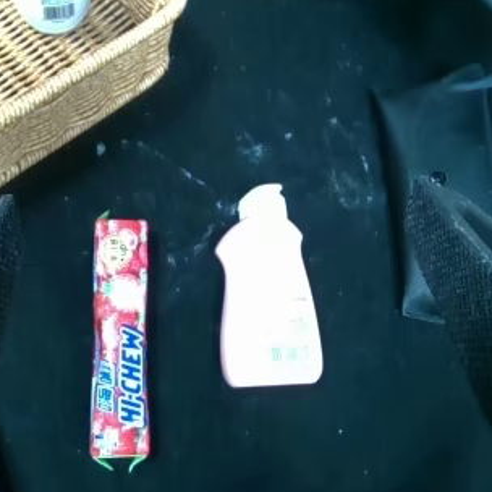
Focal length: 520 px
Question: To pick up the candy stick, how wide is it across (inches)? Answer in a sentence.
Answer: I'd put it at 1 inch.

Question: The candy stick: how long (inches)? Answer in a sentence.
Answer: It measures roughly 5 inches.

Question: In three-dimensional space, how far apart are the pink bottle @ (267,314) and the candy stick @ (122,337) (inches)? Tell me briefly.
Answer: Close to 3 inches.

